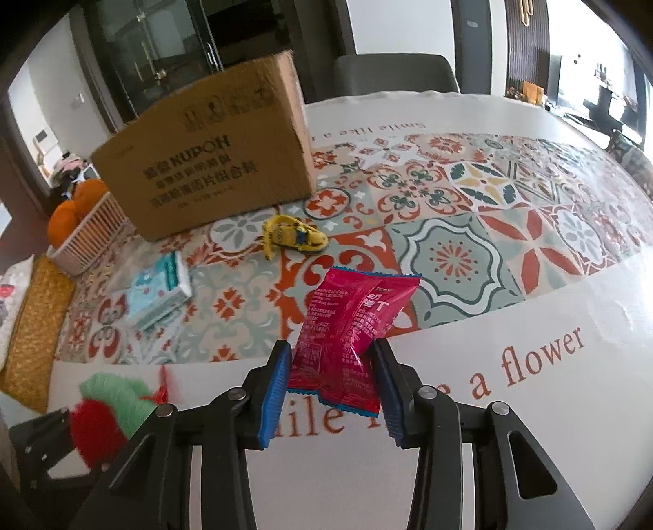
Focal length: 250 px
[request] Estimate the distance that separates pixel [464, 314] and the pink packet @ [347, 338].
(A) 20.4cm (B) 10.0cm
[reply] B
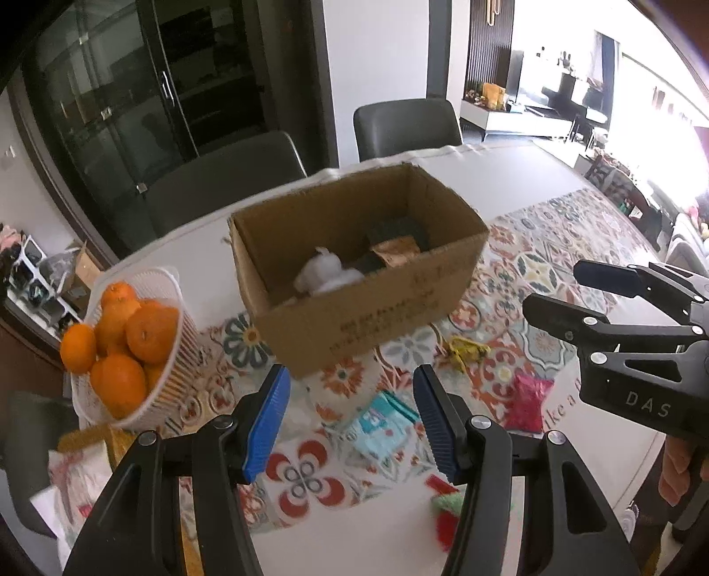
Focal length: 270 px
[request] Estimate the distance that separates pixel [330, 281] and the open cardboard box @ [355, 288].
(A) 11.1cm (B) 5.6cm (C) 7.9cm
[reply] A
